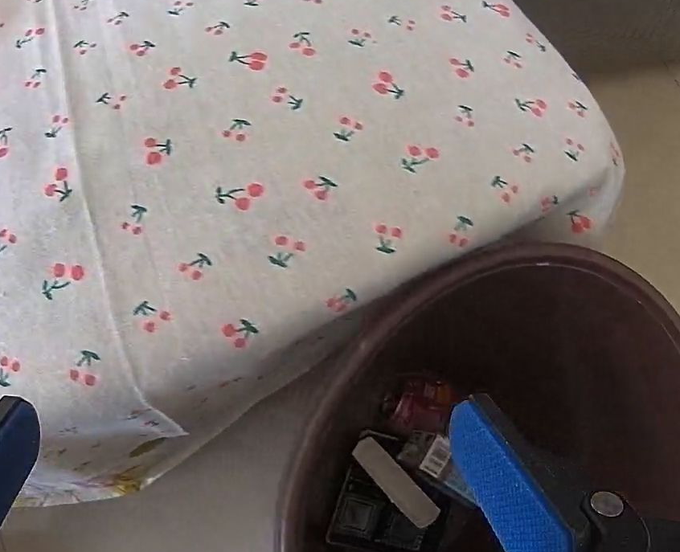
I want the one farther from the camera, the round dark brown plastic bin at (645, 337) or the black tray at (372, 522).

the black tray

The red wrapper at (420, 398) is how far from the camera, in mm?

460 millimeters

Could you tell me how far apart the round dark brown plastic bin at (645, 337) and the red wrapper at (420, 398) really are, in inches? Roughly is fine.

10 inches

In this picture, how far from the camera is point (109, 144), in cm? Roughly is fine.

19 centimeters

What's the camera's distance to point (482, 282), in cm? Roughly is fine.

24 centimeters

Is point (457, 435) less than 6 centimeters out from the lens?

no

